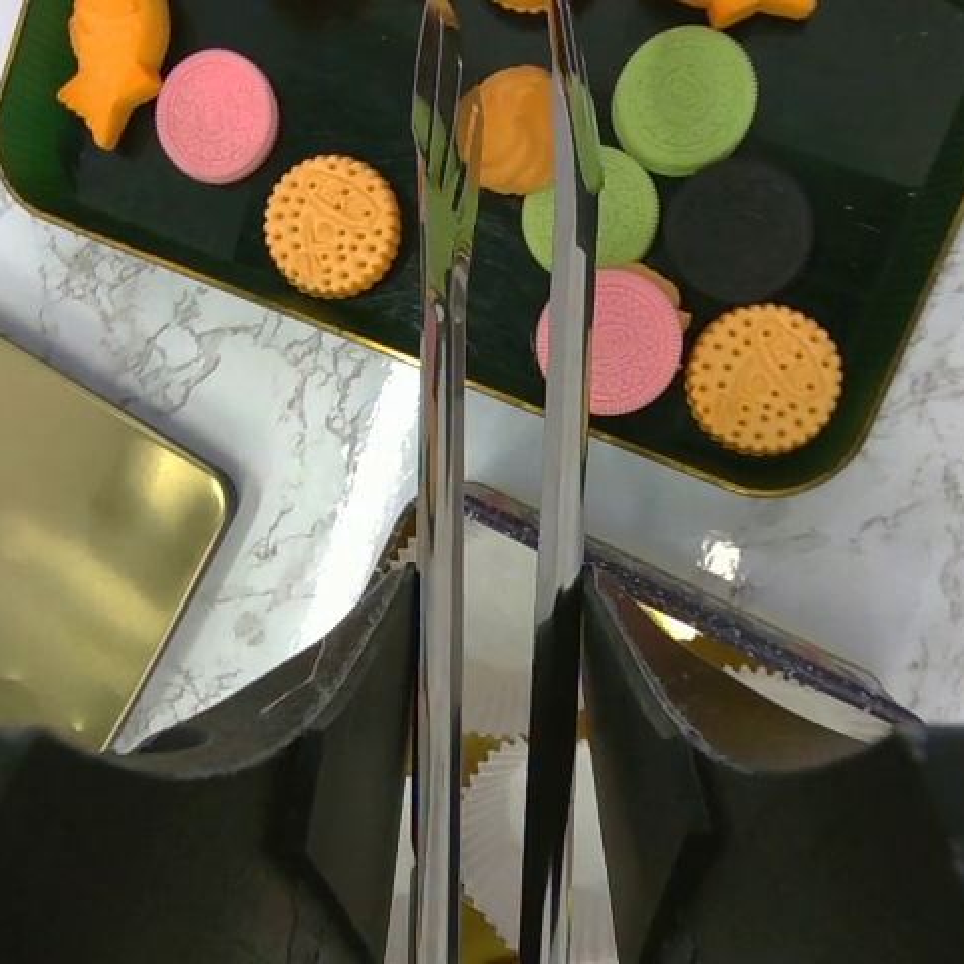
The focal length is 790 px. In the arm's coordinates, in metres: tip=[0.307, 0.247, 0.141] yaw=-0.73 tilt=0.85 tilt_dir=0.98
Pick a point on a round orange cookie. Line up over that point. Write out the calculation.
Round orange cookie: at (334, 229)
Spot straight below the gripper: (540, 549)
Offset right in the picture ≈ -0.073 m
Offset up in the picture ≈ 0.104 m
Picture right, in the arm's axes = (cos(yaw), sin(yaw)) = (cos(-0.73), sin(-0.73)) = (0.745, -0.667)
Picture up, in the arm's axes = (-sin(yaw), cos(yaw)) = (0.667, 0.745)
Move = offset right × picture right + offset up × picture up = -0.073 × (0.745, -0.667) + 0.104 × (0.667, 0.745) = (0.015, 0.126) m
Target = tip + move = (0.307, 0.247) + (0.015, 0.126) = (0.322, 0.373) m
Length of the move = √(0.015² + 0.126²) = 0.127 m
Lined up before the move (within 0.02 m)? 0.127 ≥ 0.02, so no
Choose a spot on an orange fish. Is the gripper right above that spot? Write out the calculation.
Orange fish: at (119, 39)
Spot straight below the gripper: (540, 549)
Offset right in the picture ≈ -0.148 m
Offset up in the picture ≈ 0.172 m
Picture right, in the arm's axes = (cos(yaw), sin(yaw)) = (cos(-0.73), sin(-0.73)) = (0.745, -0.667)
Picture up, in the arm's axes = (-sin(yaw), cos(yaw)) = (0.667, 0.745)
Move = offset right × picture right + offset up × picture up = -0.148 × (0.745, -0.667) + 0.172 × (0.667, 0.745) = (0.004, 0.227) m
Target = tip + move = (0.307, 0.247) + (0.004, 0.227) = (0.311, 0.474) m
Length of the move = √(0.004² + 0.227²) = 0.227 m
Lined up (within 0.02 m)? 0.227 ≥ 0.02, so no
